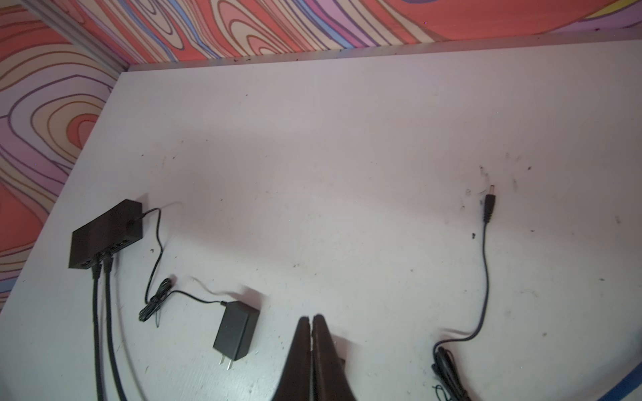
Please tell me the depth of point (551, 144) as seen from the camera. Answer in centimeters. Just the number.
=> 22.6
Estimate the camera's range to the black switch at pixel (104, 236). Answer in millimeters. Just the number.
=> 384
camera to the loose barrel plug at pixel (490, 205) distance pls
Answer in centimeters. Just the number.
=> 22.4
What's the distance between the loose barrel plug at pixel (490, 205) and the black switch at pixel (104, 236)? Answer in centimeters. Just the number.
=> 55.7
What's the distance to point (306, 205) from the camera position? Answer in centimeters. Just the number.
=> 30.0
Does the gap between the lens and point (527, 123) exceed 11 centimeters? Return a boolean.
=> true
